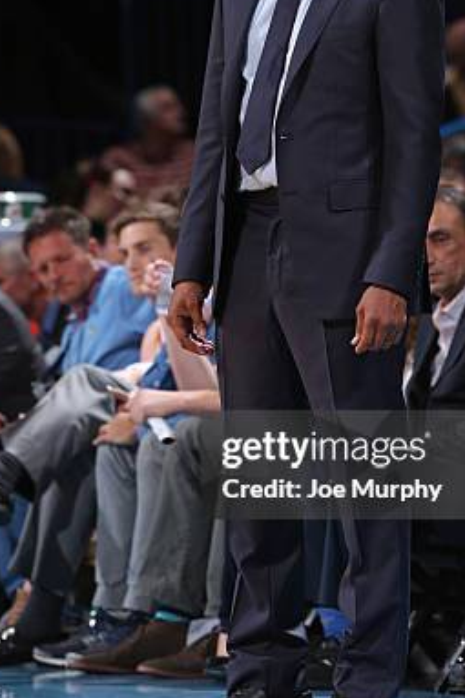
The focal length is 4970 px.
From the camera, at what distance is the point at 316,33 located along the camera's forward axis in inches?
434

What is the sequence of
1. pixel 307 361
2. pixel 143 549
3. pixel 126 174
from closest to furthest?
pixel 307 361 < pixel 143 549 < pixel 126 174

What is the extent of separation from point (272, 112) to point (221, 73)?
421mm

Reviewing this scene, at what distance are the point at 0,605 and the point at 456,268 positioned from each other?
3.02 m

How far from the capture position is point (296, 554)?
37.2 feet

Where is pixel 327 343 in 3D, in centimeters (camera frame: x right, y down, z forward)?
(21, -1, 1090)

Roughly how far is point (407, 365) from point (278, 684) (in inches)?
164

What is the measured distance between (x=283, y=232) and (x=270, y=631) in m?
0.93

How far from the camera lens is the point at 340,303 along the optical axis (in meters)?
10.9

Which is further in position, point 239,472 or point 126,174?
point 126,174

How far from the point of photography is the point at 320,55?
11.0 metres

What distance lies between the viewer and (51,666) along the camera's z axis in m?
15.2

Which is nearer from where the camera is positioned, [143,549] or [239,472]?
[239,472]

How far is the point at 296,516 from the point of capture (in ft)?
37.5

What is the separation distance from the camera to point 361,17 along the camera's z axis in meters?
11.0

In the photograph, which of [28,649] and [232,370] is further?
[28,649]

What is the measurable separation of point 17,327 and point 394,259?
21.8 ft

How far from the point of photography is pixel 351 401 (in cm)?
1095

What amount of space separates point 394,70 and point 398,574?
113 centimetres

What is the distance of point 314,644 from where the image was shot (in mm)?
14410

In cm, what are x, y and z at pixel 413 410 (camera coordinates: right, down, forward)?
(52, 18, 1437)

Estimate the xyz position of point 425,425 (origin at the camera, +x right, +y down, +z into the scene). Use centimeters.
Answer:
(54, 22, 1398)

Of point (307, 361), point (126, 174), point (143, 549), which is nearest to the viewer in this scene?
point (307, 361)
